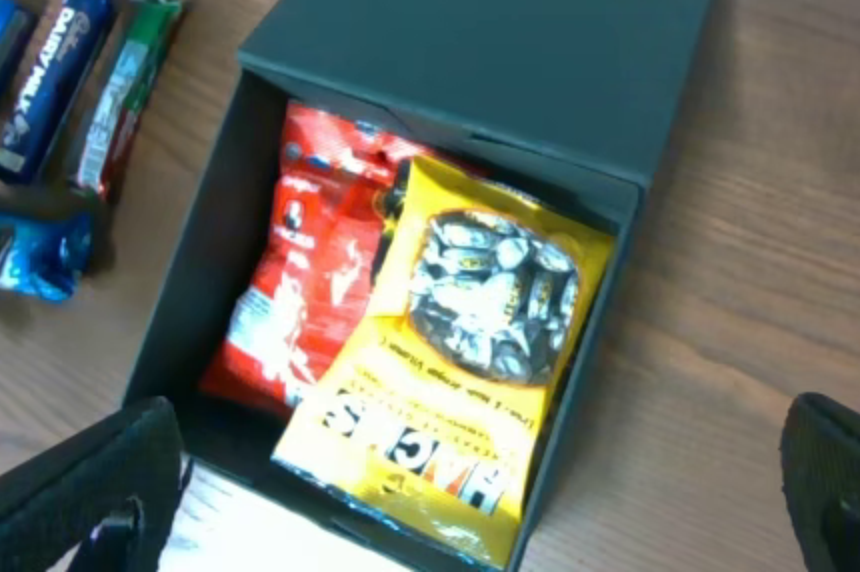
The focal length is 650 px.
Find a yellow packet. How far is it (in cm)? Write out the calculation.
Pixel: (419, 421)
Edge pixels: (387, 514), (533, 203)
Size in the image = √((533 − 387)² + (514 − 203)²) = 344 px
Real size ≈ 15.7 cm
Depth = focal length × real size / size in the image = 650 × 15.7 / 344 = 29.7 cm
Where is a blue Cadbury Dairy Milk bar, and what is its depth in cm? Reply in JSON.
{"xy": [85, 21], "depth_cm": 40.7}
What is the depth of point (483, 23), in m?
0.311
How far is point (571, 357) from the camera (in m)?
0.302
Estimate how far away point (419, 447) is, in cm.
29.0
